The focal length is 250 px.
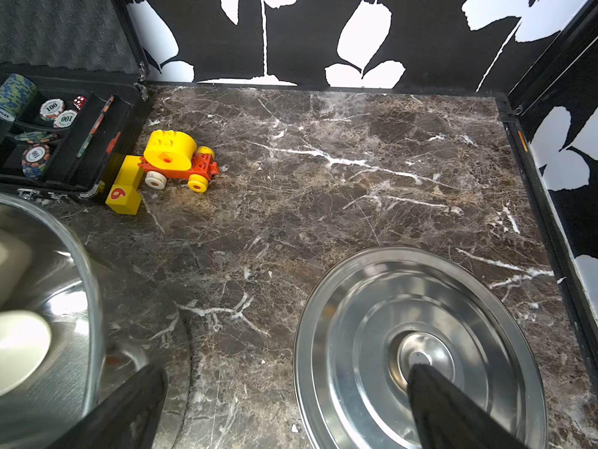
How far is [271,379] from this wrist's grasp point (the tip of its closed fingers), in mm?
213

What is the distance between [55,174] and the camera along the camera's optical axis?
34.8cm

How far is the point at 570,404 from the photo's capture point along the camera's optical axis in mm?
279

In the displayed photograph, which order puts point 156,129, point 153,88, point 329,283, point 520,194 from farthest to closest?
1. point 153,88
2. point 156,129
3. point 520,194
4. point 329,283

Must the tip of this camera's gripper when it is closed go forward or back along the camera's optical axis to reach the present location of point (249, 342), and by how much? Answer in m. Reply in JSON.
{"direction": "forward", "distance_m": 0.196}

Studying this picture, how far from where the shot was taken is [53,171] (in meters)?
0.349

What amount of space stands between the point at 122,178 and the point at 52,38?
9.70 inches

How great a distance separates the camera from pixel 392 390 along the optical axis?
0.263 metres

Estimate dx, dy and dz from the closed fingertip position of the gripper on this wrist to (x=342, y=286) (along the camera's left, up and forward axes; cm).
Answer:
(-5.9, -2.0, 22.2)

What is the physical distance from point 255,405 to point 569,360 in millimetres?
354

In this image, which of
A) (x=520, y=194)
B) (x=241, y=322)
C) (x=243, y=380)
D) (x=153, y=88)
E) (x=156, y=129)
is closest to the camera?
(x=243, y=380)

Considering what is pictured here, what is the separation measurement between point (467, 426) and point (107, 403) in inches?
3.85

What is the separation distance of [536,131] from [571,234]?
0.185m

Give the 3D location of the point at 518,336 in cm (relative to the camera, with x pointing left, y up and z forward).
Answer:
(-25.2, -12.0, 30.3)

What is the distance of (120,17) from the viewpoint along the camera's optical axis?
34.8 cm

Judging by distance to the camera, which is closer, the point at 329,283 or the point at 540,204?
the point at 329,283

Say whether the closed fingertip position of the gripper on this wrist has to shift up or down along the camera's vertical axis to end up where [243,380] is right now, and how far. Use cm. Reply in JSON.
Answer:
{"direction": "down", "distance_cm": 11.0}

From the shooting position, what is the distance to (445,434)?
75 mm

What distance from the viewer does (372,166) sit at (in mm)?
399

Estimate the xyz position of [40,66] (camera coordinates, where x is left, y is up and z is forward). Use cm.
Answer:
(44.6, 25.4, 41.1)

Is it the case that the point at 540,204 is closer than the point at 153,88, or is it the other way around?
the point at 540,204

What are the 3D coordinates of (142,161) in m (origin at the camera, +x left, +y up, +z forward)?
(0.236, 0.088, 0.366)

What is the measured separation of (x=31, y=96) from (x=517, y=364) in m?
0.787

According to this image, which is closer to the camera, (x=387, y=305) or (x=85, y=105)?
(x=387, y=305)

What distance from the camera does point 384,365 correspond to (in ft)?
0.890

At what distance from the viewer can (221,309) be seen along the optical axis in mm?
303

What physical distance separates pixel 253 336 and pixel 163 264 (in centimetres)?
15.0
